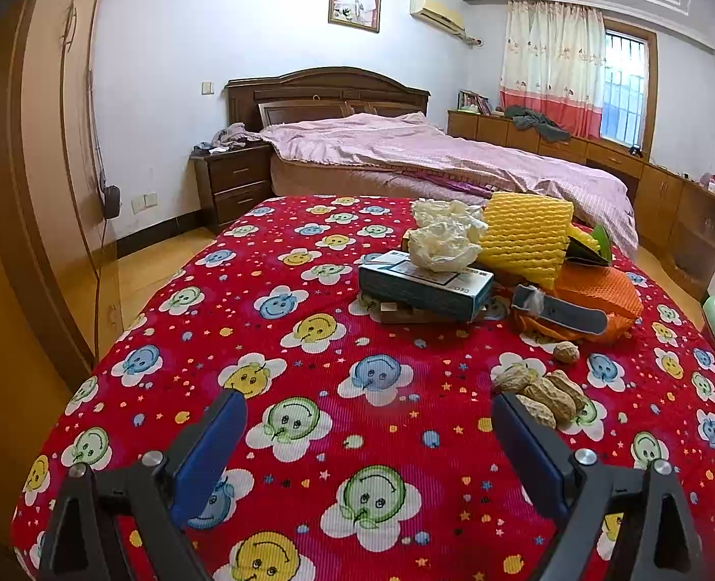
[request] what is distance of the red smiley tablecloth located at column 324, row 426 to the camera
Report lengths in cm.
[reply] Approximately 14 cm
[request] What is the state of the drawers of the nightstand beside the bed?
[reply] The drawers of the nightstand are shut.
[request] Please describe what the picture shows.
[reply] The picture shows a bedroom in which two gripper arms extend over a red, flower-patterned cloth holding peanuts, a box and assorted packaging, with a bed and wooden furniture behind it.
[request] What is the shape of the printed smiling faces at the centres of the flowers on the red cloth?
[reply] Round.
